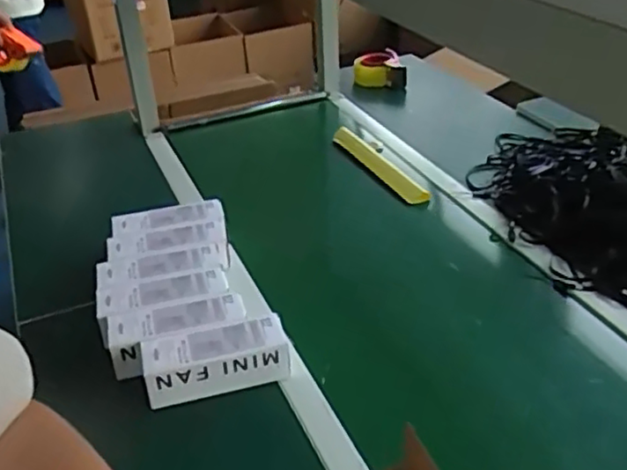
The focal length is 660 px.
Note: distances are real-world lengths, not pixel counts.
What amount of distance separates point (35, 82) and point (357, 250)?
1.204m

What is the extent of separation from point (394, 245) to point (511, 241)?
32.6cm

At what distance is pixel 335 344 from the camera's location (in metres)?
1.606

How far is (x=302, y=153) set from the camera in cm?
155.9

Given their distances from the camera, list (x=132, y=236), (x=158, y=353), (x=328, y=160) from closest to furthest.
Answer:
(x=158, y=353) < (x=132, y=236) < (x=328, y=160)

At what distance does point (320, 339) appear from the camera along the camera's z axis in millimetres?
1630

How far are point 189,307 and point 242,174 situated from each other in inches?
35.29

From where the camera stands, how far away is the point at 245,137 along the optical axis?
169.4cm

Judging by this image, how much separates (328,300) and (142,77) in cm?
67.5

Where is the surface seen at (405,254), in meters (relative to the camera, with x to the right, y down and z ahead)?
(0.185, 0.040, 1.328)

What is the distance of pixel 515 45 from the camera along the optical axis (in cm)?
38.4

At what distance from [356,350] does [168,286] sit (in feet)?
2.360

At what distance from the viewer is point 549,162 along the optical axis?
114.1 centimetres

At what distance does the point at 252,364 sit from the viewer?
816 mm

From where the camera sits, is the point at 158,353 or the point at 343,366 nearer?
the point at 158,353

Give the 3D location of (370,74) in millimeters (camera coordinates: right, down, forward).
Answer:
(146, -412, 1690)

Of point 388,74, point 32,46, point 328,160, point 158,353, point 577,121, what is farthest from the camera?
point 32,46

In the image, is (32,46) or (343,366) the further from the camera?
(32,46)

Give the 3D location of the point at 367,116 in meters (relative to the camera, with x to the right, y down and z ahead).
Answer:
(0.126, -0.275, 1.532)

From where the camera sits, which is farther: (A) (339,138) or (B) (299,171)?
(B) (299,171)

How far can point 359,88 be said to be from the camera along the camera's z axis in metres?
1.667

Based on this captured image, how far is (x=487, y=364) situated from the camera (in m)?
1.134

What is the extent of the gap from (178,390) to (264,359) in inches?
4.35
